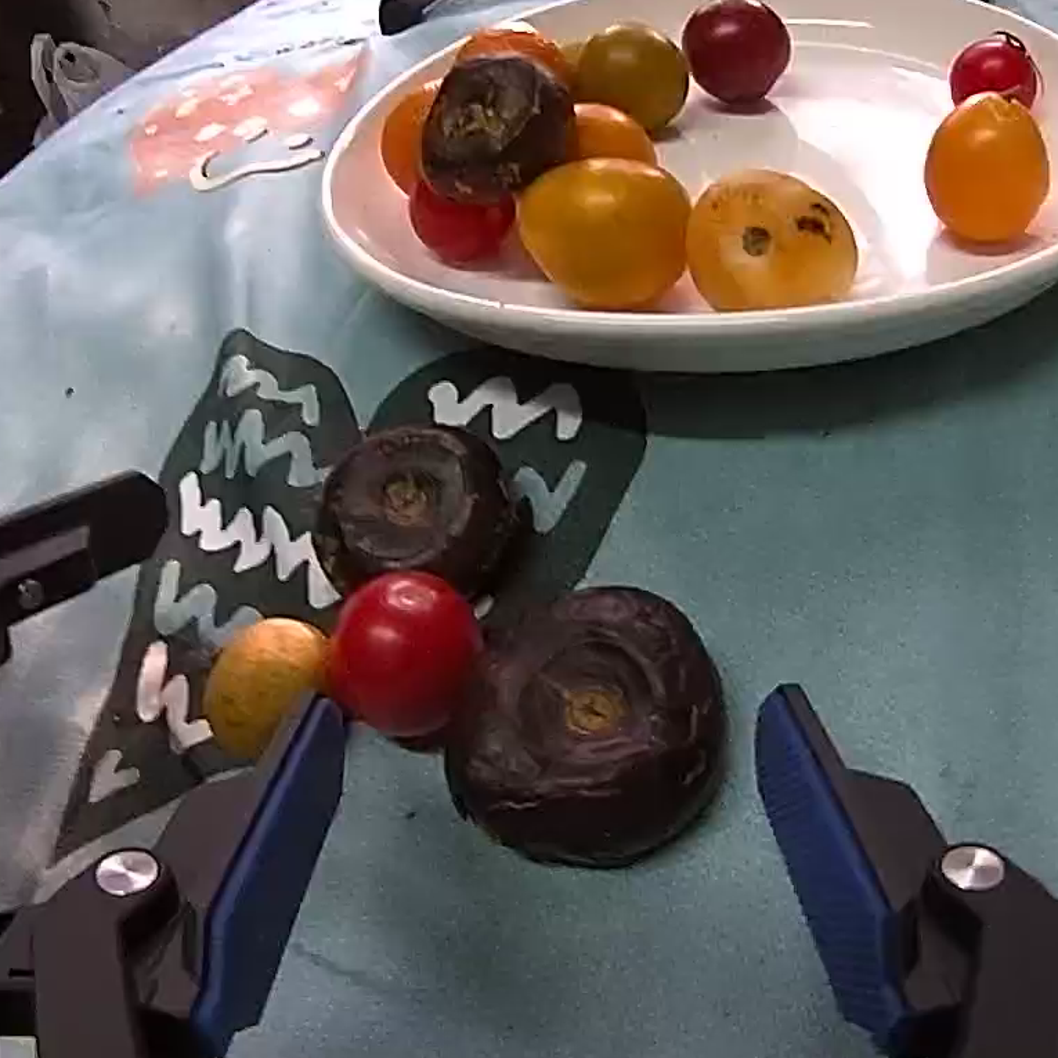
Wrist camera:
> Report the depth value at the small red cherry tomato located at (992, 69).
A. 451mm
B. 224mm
B
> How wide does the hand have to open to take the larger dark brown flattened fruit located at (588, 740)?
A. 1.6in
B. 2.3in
A
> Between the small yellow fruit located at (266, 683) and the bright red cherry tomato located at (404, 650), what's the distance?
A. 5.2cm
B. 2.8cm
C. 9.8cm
B
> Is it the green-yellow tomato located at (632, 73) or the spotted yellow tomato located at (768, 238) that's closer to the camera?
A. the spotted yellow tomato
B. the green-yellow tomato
A
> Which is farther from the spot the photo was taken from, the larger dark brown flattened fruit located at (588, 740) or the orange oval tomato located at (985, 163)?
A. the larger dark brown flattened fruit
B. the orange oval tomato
B
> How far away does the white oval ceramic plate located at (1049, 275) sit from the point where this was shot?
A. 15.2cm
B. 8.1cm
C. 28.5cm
A
